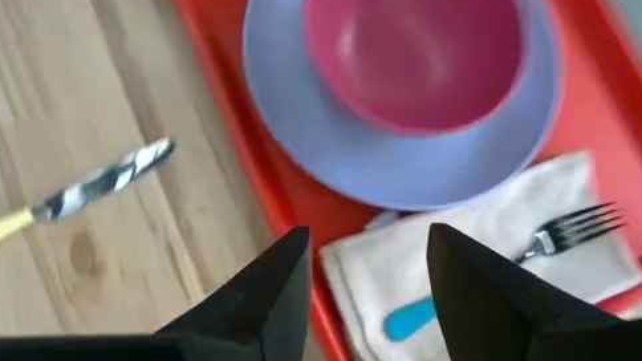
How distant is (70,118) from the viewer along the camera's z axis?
31.9 centimetres

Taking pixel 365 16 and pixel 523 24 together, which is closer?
pixel 523 24

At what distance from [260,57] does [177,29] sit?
0.269 feet

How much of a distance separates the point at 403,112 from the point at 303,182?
3.63 inches

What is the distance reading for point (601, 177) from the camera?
1.204 feet

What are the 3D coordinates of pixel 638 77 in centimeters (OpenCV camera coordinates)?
(28.0, -9.1, 36.9)

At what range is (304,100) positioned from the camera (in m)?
0.330

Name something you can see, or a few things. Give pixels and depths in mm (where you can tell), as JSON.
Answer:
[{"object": "blue-handled fork", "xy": [565, 232], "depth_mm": 348}, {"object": "white napkin", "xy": [419, 267]}]

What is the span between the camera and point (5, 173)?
306 mm

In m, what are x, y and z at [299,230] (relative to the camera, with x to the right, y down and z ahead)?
(-0.005, 0.012, 0.101)

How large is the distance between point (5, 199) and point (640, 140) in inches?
20.35

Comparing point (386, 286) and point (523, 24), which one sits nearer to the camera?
point (523, 24)

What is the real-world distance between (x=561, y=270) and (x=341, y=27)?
10.21 inches

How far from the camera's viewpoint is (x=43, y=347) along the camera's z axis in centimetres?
3.5

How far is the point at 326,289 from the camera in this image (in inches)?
12.47

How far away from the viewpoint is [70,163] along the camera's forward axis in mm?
313

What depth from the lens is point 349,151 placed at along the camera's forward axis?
0.334m
